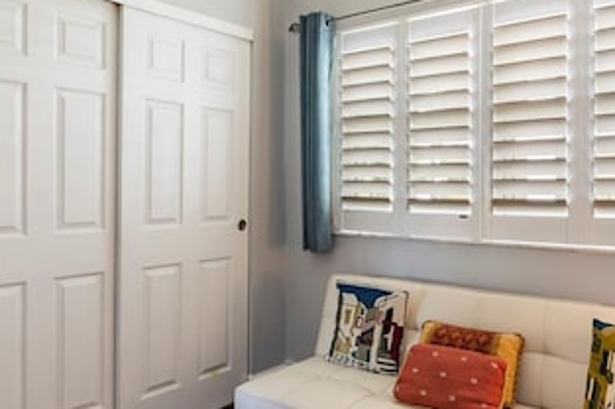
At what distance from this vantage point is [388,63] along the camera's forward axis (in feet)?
9.45

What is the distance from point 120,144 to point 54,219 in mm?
440

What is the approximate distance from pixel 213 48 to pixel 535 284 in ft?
6.61

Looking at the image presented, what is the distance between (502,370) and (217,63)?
2.08m

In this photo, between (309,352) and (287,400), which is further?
(309,352)

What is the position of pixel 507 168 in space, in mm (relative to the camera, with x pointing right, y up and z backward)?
(915, 168, -2478)

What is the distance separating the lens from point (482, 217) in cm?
257

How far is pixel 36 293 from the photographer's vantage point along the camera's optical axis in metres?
2.44

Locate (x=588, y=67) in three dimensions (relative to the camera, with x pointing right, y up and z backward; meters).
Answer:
(1.16, 0.57, -2.21)

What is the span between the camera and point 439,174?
2715 mm

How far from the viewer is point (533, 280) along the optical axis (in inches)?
96.2

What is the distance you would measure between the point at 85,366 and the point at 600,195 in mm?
2337

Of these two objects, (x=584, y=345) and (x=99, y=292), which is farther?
(x=99, y=292)

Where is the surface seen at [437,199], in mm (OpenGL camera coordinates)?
(648, 28, -2732)

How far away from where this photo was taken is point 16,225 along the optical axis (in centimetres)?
238

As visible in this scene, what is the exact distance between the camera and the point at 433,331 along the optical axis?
7.78 feet

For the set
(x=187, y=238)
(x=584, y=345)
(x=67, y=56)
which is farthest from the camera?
(x=187, y=238)

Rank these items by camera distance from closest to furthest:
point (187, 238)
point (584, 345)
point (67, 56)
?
point (584, 345) → point (67, 56) → point (187, 238)

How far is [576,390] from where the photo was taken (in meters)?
2.05

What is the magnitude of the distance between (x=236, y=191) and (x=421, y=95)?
1.16 m

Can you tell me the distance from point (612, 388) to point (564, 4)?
1.54 m

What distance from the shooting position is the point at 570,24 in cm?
226

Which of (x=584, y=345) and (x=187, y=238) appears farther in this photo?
(x=187, y=238)
